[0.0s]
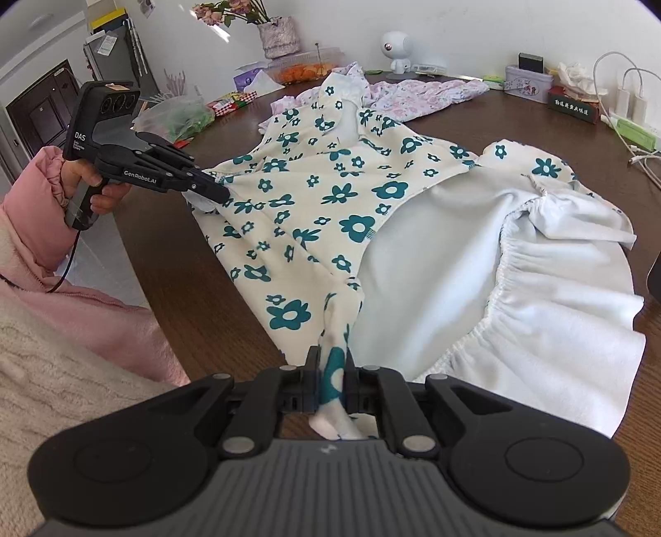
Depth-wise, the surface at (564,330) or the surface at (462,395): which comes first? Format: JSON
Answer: {"result": "surface at (462,395)"}
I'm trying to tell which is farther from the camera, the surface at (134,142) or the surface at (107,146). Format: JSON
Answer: {"result": "surface at (134,142)"}
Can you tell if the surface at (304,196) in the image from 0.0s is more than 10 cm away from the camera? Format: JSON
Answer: {"result": true}
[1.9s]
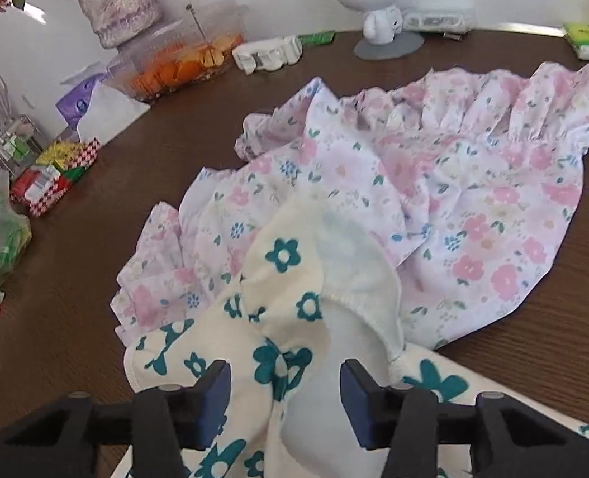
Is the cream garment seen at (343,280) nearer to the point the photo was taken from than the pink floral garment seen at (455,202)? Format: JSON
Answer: {"result": true}
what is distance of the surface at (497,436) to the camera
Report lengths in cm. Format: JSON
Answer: {"result_cm": 6.6}
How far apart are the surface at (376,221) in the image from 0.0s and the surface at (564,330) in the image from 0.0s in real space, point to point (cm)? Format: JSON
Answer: {"result_cm": 16.7}
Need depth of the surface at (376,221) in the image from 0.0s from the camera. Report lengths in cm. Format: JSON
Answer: {"result_cm": 24.7}
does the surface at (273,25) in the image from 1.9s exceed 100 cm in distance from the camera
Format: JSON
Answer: {"result": false}
